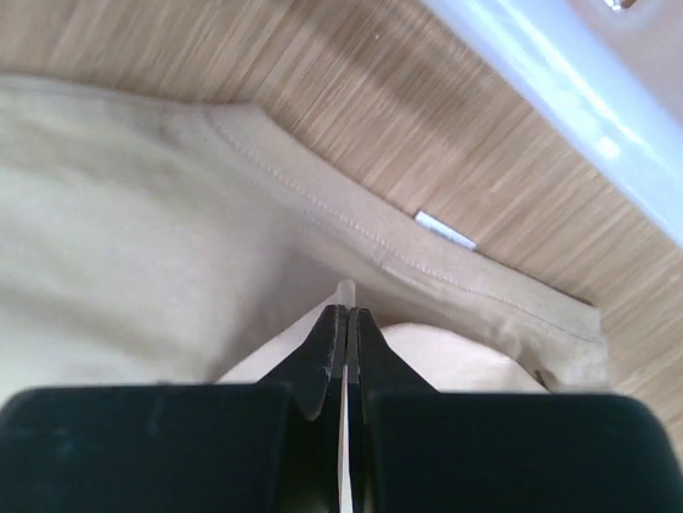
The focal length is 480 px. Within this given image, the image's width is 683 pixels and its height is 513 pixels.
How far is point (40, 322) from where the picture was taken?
228mm

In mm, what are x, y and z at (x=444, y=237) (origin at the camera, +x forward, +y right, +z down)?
(204, 44, -8)

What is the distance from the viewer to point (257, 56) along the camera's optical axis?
171 mm

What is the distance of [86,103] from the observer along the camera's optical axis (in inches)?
7.09

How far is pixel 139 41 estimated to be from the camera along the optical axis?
17.0cm

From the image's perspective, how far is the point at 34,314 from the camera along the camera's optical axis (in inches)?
8.90

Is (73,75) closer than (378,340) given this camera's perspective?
No

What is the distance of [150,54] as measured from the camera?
17.2 cm

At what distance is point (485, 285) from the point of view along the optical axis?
0.703 ft

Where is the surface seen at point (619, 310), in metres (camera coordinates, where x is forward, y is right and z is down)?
(0.222, 0.133, 0.026)

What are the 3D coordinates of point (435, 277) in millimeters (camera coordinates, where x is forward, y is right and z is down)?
(213, 42, 10)

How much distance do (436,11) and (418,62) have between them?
1.8 cm

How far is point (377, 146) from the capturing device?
0.613 ft

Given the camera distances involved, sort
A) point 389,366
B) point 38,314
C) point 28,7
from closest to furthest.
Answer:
point 389,366 < point 28,7 < point 38,314

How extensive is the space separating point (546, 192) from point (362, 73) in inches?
3.51

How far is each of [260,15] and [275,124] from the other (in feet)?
0.123

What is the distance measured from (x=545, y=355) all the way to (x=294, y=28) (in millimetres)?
187

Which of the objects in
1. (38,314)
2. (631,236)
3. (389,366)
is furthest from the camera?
(38,314)

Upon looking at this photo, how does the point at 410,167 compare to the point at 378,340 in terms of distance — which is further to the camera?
the point at 410,167

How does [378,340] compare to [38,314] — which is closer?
[378,340]

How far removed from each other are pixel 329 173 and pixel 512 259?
9.0 cm

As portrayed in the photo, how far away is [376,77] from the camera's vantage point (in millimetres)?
174

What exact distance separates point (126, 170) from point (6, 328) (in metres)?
0.109
